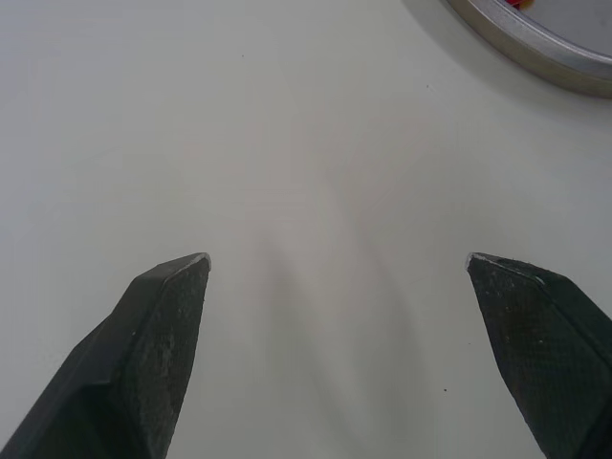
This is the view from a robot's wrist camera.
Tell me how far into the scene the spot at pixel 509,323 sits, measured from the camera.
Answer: 83 mm
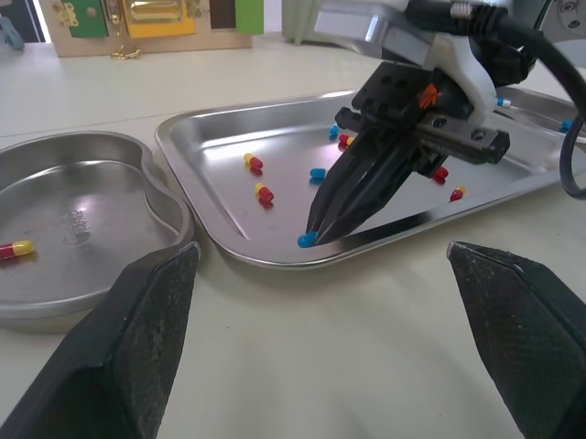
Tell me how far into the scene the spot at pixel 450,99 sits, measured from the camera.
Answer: 165 mm
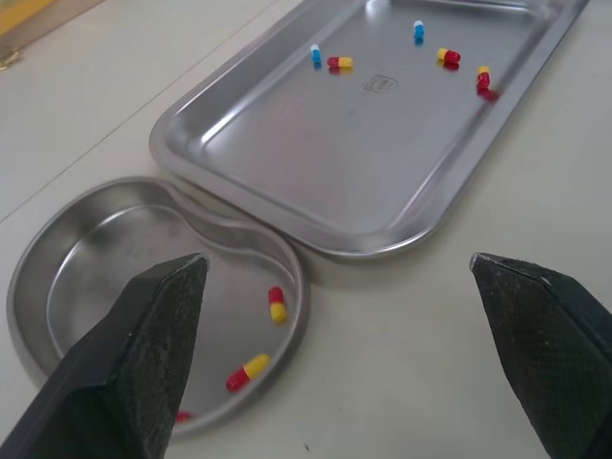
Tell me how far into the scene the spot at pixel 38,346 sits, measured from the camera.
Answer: 213 mm
